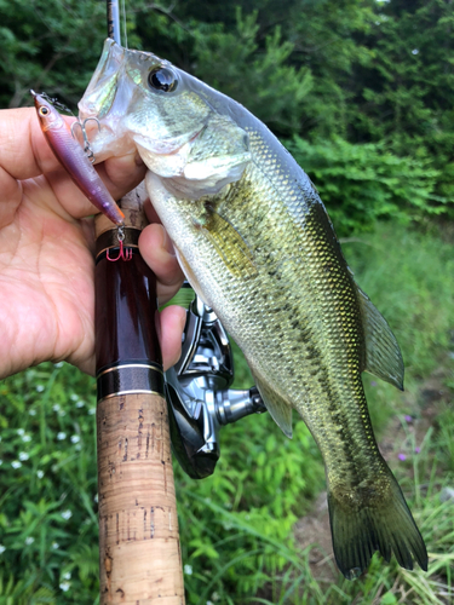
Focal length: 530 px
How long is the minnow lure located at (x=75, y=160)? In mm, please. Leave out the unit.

55

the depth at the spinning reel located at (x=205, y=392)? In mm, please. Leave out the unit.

238

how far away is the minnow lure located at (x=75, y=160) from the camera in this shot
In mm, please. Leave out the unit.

182

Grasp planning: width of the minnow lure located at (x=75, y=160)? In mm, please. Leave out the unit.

8

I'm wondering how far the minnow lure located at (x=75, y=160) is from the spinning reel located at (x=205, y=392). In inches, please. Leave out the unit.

5

